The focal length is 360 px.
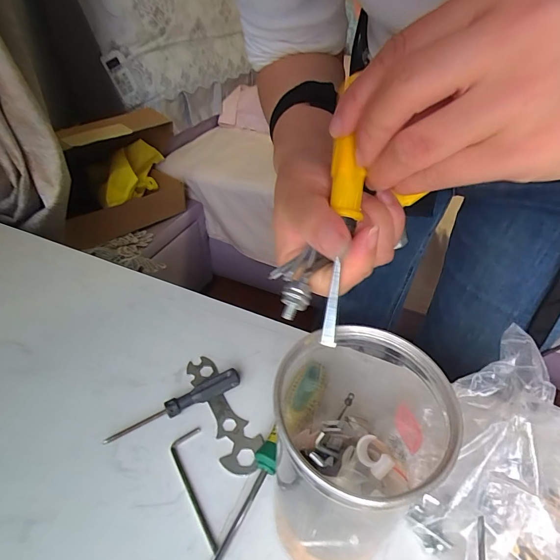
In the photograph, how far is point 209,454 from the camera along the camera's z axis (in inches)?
12.44

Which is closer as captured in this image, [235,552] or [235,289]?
[235,552]

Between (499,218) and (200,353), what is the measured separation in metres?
0.361

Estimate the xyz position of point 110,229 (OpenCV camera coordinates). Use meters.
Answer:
(-0.417, -0.123, 0.891)

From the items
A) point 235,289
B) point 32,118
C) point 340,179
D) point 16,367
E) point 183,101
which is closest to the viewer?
point 340,179

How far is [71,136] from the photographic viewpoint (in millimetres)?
738

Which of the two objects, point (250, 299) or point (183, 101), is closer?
point (183, 101)

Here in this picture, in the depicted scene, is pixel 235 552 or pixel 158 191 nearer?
pixel 235 552

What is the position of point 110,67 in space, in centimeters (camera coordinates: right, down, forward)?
(-48.1, -60.3, 102.9)

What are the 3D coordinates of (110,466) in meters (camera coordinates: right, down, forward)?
(-0.143, 0.157, 0.306)

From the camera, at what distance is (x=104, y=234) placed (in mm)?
870

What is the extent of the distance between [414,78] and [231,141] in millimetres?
1222

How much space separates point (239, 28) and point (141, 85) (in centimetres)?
54.4

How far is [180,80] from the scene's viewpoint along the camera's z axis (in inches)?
44.73

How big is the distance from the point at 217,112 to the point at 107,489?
1.260m

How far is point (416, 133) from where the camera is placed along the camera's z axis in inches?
5.44

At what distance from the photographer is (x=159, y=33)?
1063 mm

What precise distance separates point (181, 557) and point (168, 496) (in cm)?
4.4

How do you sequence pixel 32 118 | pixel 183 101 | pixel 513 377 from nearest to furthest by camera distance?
pixel 513 377, pixel 32 118, pixel 183 101

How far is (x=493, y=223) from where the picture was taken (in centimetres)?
40.8

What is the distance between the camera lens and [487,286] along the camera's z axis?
0.425 meters

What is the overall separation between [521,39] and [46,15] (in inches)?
52.74

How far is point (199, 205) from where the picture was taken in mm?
1131
